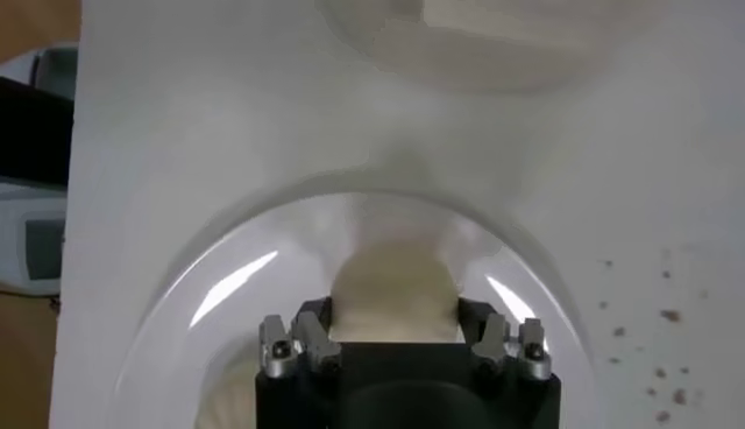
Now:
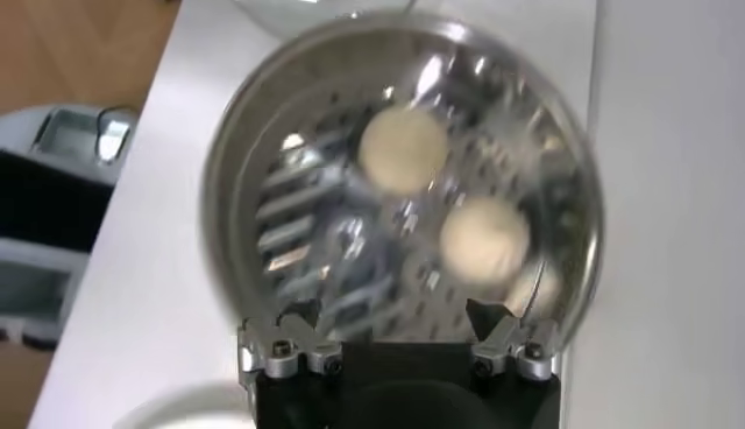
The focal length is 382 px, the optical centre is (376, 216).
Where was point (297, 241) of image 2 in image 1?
out of view
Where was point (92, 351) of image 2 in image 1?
[116, 177]
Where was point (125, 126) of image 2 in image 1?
hidden
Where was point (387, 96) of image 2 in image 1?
out of view
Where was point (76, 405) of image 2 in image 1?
[115, 249]
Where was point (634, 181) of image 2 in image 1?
out of view
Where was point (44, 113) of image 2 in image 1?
[31, 56]
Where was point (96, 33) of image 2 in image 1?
out of view
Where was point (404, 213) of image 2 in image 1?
out of view
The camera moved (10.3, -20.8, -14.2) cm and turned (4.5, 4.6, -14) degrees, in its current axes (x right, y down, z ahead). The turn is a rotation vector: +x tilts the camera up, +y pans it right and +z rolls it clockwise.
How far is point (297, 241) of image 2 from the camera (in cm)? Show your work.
In image 1: out of view, so can't triangulate
Depth by eye ~ 32.9 cm
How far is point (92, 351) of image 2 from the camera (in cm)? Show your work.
In image 1: (116, 177)
Lens distortion: small
Corrected for the turn = (116, 177) rotated by (-4.5, -4.6, 14) degrees = (87, 137)
Shift in y = 137 - 351 = -214 px
Pixels from centre = 137 - 216 = -79 px
Depth = (focal length * move down - pixels from centre * move ahead) / shift = (382 * (-20.8) - (-79) * (-14.2)) / (-214) = (-7945.6 - 1121.8) / (-214) = -9067.4 / (-214) = 42.4 cm
